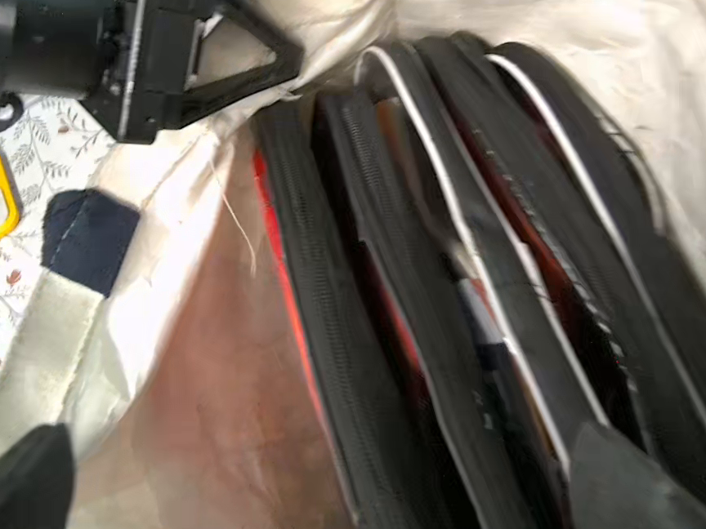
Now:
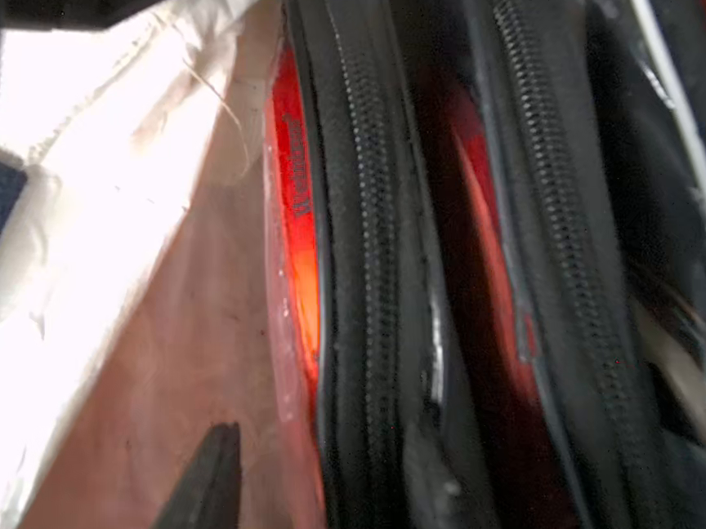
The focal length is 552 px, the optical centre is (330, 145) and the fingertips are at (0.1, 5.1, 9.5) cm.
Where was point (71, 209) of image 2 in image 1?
[159, 232]
